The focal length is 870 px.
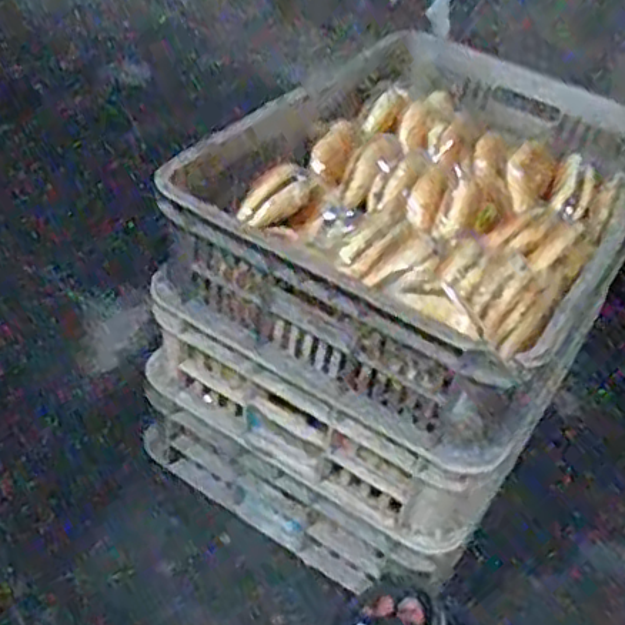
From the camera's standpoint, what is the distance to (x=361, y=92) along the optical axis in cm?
124.8

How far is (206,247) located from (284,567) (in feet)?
1.398

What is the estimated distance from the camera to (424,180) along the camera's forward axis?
1099mm

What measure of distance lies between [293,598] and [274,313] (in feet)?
1.234

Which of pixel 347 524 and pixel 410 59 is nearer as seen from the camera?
pixel 347 524

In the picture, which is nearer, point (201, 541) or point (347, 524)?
point (347, 524)

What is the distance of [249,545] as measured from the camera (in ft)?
3.627

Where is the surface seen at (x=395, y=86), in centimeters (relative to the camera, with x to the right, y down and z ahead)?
(12.4, -33.7, 128.7)

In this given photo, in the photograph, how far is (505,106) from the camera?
1286 mm

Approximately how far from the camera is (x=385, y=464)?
908 mm

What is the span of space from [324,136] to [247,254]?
31.5cm

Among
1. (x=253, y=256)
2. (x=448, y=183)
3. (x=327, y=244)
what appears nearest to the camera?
(x=253, y=256)

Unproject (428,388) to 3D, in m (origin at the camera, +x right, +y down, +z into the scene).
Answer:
(0.111, 0.073, 0.849)

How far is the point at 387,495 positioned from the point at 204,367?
0.814ft

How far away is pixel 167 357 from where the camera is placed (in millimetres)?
1003

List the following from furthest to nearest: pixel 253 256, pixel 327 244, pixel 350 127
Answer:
pixel 350 127 → pixel 327 244 → pixel 253 256

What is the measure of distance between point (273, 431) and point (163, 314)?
0.621 ft

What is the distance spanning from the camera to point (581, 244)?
1.020 meters

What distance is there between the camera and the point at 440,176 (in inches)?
43.94

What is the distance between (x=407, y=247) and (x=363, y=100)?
34.9 centimetres

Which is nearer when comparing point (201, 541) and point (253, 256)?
point (253, 256)

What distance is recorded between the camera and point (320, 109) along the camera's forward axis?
1.182 m

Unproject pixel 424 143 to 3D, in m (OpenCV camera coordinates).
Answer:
(0.153, -0.231, 1.184)
